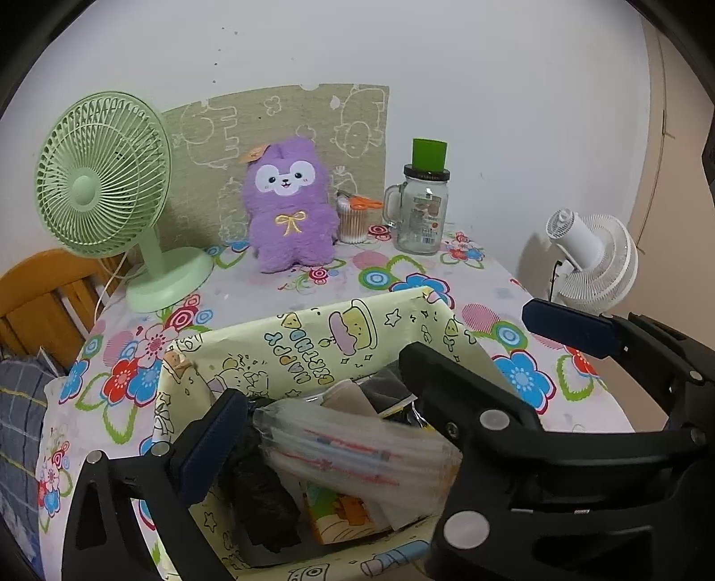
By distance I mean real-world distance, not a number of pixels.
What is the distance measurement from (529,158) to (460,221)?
26.1 centimetres

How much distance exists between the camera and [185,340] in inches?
5.96

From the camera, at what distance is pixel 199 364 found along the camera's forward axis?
163 mm

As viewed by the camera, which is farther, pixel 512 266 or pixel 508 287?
pixel 512 266

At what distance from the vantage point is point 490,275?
402 millimetres

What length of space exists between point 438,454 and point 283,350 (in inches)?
4.67

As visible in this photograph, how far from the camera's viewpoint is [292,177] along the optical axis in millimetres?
363

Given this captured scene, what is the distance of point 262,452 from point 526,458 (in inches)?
5.53

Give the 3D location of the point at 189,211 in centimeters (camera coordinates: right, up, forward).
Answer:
(-32.2, 19.1, 42.1)

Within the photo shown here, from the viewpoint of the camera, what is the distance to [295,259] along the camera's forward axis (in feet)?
1.304

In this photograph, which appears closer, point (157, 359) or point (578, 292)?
point (157, 359)

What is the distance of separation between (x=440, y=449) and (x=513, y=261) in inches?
29.42

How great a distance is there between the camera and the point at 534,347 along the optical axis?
0.933ft

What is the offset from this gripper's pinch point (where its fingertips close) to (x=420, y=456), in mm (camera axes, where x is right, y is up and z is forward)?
(28, -32, -17)

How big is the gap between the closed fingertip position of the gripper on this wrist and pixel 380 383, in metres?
0.072

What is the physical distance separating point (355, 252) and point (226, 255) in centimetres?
23.0

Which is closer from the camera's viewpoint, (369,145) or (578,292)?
(369,145)

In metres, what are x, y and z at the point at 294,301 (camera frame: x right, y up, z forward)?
(-0.084, 0.014, 0.346)

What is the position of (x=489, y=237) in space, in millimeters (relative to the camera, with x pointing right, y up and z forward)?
(331, 193, 629)

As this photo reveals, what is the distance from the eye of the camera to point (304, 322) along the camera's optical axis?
0.583 feet

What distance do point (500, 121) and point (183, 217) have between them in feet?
2.246

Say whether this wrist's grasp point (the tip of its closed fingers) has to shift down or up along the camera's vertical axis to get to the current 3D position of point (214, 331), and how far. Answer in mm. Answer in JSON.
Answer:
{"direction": "up", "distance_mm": 22}

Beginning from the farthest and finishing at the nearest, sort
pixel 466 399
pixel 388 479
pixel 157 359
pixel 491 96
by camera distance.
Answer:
pixel 491 96, pixel 157 359, pixel 388 479, pixel 466 399

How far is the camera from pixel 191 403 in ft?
0.492

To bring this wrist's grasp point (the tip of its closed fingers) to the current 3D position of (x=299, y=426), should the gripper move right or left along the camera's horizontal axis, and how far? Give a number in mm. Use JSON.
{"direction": "left", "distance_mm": 31}

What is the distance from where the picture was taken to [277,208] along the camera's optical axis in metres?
0.359

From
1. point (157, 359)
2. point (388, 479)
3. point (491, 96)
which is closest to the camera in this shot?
point (388, 479)
